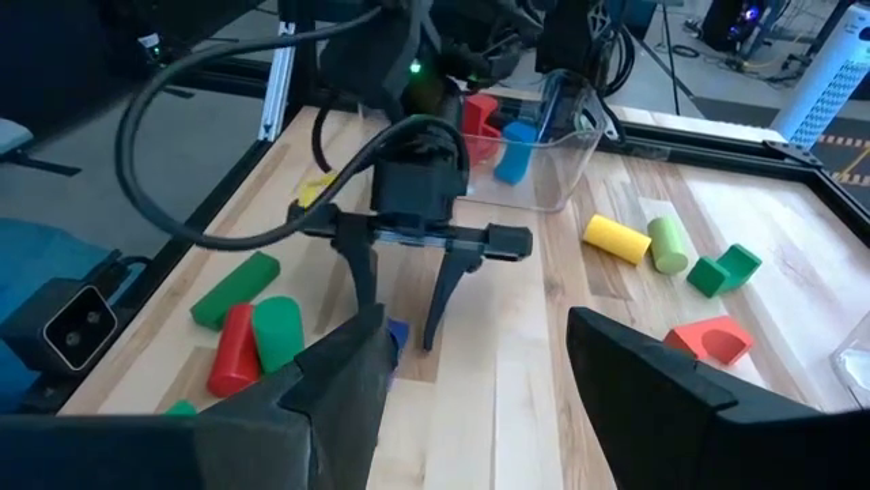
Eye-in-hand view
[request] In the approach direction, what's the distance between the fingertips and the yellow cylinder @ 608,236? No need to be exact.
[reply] 32 cm.
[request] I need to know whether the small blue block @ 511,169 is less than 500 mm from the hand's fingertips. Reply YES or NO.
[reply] YES.
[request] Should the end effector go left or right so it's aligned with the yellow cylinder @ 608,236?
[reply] Right.
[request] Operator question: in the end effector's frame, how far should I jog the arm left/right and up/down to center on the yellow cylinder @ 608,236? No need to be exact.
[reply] Right 15 cm and down 9 cm.
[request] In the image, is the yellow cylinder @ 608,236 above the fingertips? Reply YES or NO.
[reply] YES.
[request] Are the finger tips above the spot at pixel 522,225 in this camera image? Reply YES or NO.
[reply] NO.
